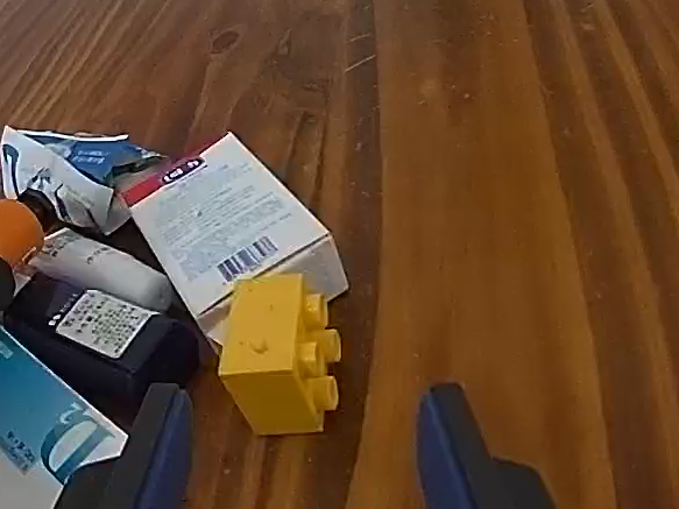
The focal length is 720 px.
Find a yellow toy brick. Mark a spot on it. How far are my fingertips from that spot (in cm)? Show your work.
Where the fingertips would meet: at (308, 420), depth: about 12.9 cm
Yellow toy brick: at (280, 343), depth: about 17.6 cm
Ahead = object depth - fingertip depth = 17.6 - 12.9 = 4.7 cm
Right of the fingertips: about -0.7 cm
Down from the fingertips: about -0.7 cm
Total distance = sqrt(ahead^2 + right^2 + down^2) = sqrt(4.7^2 + (-0.7)^2 + (-0.7)^2) = 4.8 cm
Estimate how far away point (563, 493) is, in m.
0.156
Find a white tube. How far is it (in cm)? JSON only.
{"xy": [72, 259], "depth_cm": 24.3}
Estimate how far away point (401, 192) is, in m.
0.250
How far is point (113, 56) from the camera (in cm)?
40.4
